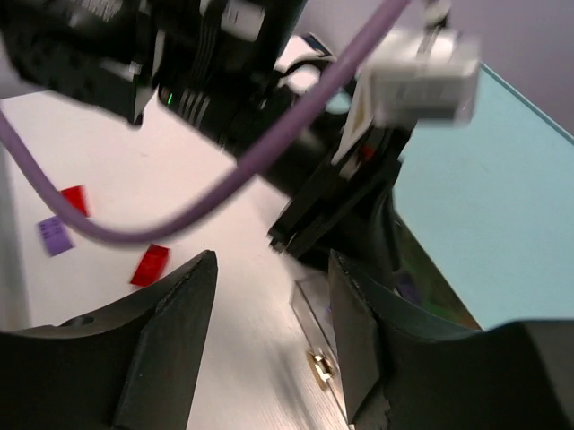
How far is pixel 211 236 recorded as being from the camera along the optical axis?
536 mm

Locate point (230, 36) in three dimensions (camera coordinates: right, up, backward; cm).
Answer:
(-2.8, 8.9, -16.9)

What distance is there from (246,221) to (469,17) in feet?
1.500

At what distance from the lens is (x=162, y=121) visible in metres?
0.668

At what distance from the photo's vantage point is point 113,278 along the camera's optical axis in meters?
0.485

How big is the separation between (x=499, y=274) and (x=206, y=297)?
0.236m

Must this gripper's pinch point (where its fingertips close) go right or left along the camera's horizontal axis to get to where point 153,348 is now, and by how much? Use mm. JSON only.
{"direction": "left", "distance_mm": 25}

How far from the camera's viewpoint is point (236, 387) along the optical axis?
42.0 cm

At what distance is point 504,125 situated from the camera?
0.369 meters

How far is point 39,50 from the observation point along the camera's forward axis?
0.610ft

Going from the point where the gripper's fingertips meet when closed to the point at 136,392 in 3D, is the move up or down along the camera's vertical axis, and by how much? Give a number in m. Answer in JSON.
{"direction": "down", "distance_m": 0.020}

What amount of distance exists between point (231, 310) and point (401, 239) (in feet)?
0.880

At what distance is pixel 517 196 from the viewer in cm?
31.5

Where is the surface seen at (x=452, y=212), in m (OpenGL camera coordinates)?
(0.142, 0.007, -0.300)

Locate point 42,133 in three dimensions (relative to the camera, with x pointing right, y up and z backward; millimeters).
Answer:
(-442, 156, -627)

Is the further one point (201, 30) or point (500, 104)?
point (500, 104)

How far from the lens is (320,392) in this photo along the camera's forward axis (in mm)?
425

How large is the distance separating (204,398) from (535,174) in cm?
42.8

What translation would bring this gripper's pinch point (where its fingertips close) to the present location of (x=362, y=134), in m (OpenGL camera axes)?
(0.045, 0.061, -0.032)

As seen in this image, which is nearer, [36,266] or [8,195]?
[36,266]

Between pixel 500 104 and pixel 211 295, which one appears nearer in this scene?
pixel 211 295

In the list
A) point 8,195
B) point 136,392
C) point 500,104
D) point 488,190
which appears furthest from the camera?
point 8,195

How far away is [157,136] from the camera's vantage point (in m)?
0.646

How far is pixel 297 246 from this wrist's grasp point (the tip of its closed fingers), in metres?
0.085

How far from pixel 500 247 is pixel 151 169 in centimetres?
52.6

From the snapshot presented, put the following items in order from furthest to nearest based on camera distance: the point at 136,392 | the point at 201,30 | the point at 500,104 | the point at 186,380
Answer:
the point at 500,104, the point at 201,30, the point at 186,380, the point at 136,392

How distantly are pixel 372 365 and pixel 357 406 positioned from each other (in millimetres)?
24
